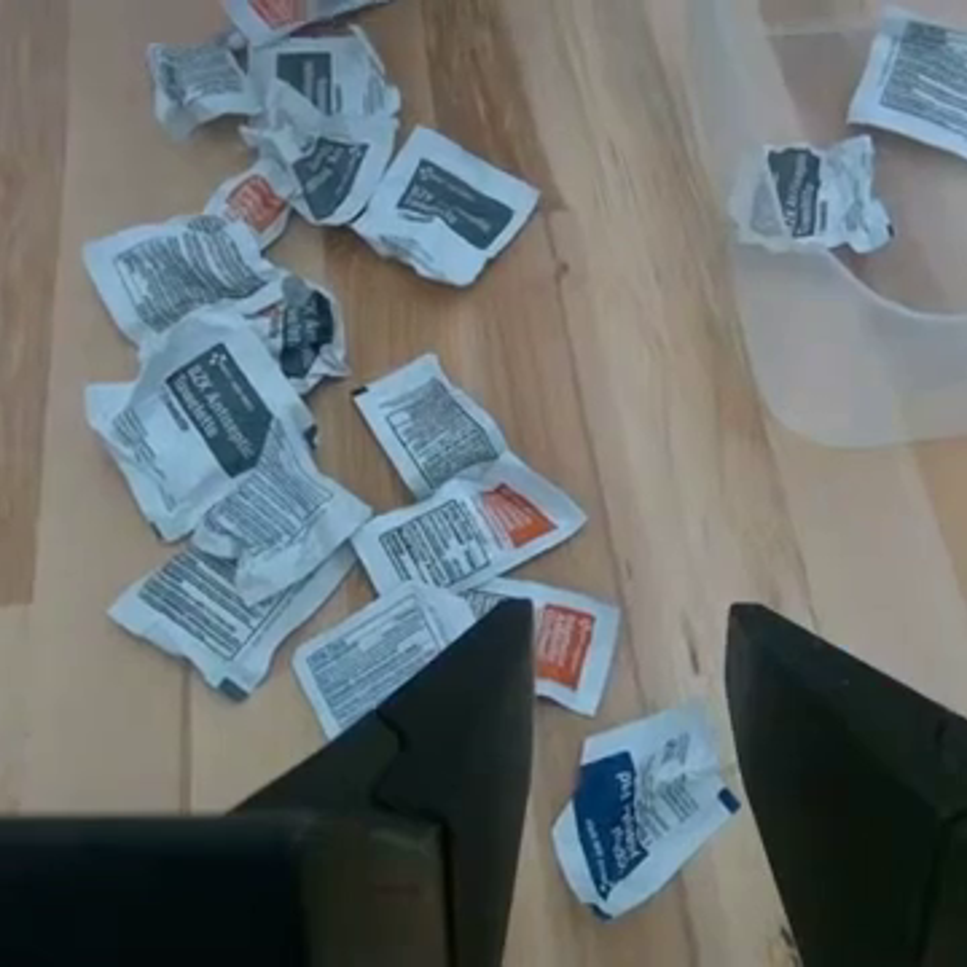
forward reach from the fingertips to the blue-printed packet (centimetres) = 8.3
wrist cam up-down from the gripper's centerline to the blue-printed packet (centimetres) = down by 9.9
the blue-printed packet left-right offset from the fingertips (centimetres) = right by 1.4
